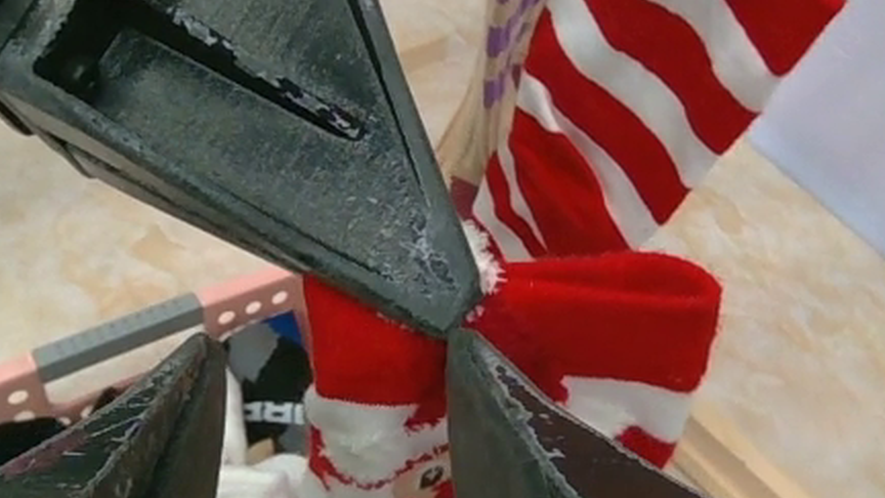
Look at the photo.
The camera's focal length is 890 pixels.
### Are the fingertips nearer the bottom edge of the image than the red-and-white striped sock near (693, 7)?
yes

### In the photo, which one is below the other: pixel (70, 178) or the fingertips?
the fingertips

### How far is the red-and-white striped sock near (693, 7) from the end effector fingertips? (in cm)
13.6

